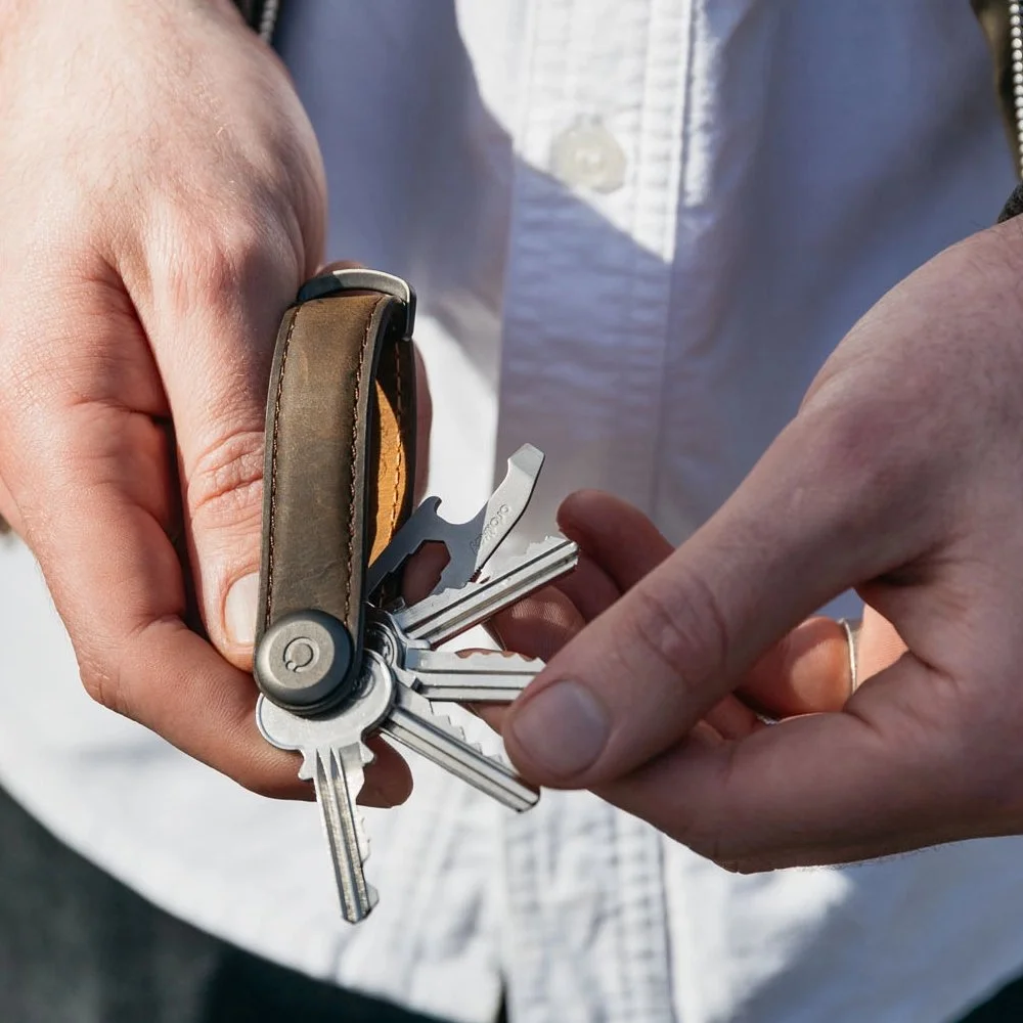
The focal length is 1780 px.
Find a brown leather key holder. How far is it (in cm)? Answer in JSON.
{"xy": [331, 479], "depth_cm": 33.0}
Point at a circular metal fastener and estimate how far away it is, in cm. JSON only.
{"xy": [305, 660], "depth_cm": 32.0}
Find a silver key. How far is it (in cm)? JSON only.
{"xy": [338, 772], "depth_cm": 32.2}
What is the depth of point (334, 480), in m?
0.330
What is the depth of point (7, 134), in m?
0.383
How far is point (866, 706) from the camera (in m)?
0.317
